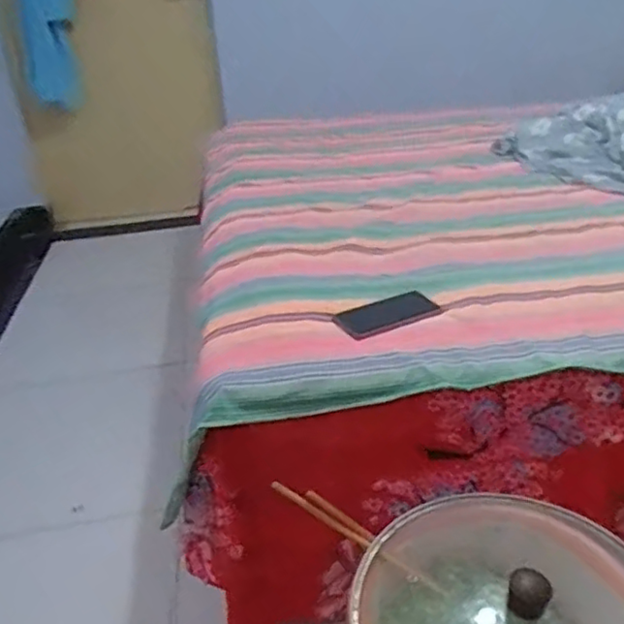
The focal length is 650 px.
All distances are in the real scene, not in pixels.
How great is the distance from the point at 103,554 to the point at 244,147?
117.2 centimetres

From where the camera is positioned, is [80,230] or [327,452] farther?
[80,230]

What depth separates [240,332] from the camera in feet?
3.24

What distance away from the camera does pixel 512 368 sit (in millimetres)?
920

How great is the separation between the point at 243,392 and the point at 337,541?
281 mm

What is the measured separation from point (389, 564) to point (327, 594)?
341 millimetres

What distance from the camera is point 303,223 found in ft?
4.47

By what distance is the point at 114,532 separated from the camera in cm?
124.0

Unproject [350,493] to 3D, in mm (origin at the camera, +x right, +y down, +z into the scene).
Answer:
(57, 270, 965)

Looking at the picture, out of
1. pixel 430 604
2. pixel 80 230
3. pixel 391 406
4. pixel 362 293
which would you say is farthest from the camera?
pixel 80 230

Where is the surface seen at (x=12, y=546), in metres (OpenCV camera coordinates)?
(-0.606, 0.473, 1.313)

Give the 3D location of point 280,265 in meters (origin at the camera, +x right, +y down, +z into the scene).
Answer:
(-0.059, -0.088, 1.214)

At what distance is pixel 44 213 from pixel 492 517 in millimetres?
2256

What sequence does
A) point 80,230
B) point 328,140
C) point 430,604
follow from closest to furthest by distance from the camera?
1. point 430,604
2. point 328,140
3. point 80,230

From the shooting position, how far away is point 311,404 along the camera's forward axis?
0.90 meters

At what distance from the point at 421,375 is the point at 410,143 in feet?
4.16

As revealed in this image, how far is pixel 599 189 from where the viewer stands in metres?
1.50

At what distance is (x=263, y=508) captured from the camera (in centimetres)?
92.8

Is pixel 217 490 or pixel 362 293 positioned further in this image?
pixel 362 293

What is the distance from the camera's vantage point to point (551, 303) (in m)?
1.07

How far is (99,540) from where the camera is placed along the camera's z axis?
48.94 inches

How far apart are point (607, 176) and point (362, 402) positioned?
1.01 metres

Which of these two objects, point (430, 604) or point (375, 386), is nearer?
point (430, 604)
